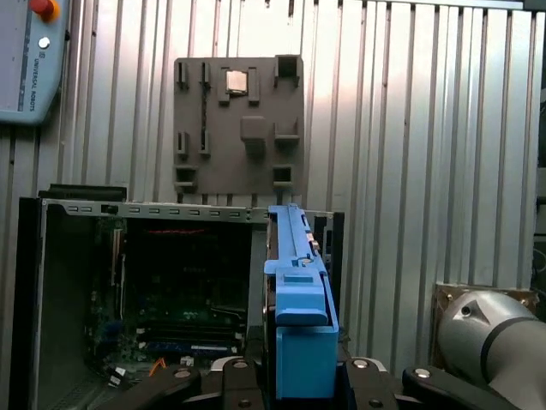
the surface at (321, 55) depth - 0.554 m
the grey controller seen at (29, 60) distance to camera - 0.509 m
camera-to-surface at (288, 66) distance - 0.521 m
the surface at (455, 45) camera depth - 0.557 m
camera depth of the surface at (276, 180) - 0.517 m
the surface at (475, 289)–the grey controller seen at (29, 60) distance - 0.776 m
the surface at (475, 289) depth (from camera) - 0.537 m
